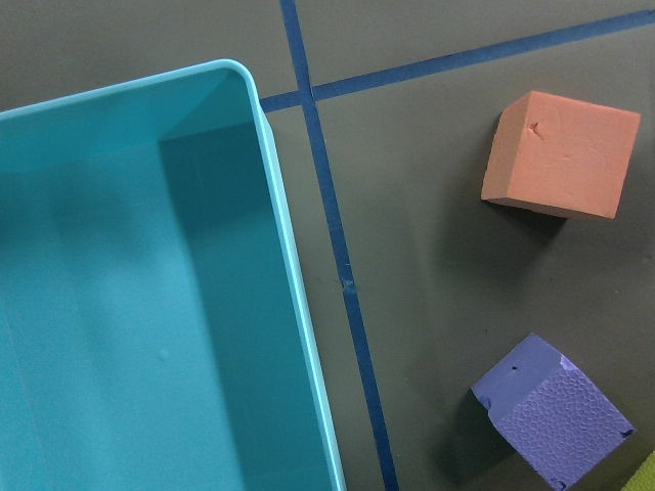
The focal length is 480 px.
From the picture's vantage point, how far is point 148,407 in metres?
0.352

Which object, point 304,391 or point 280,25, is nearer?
point 280,25

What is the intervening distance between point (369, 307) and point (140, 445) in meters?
0.200

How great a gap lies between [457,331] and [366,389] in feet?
0.254

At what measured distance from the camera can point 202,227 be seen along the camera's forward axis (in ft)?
1.113

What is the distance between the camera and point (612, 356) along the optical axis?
0.336 m

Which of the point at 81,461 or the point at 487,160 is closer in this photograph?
the point at 487,160

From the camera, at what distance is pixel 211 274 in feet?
1.122

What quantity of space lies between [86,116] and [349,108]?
164 millimetres

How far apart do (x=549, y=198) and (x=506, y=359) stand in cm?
12.5

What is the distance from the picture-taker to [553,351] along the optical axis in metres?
0.299

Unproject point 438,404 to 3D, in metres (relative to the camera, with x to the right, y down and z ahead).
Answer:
(0.080, 0.113, 0.345)

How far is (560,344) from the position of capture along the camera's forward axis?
337 millimetres

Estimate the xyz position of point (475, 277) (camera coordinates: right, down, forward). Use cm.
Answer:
(10.4, 2.1, 33.5)

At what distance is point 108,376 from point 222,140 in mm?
193

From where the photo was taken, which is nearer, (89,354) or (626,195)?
(626,195)

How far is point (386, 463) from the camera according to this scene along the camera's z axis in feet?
1.149

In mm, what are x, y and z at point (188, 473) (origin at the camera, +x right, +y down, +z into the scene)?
(-104, 168, 356)

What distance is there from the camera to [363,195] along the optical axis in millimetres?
333

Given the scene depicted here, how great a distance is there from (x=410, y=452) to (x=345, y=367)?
8.0 cm

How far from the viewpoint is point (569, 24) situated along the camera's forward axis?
0.317 m
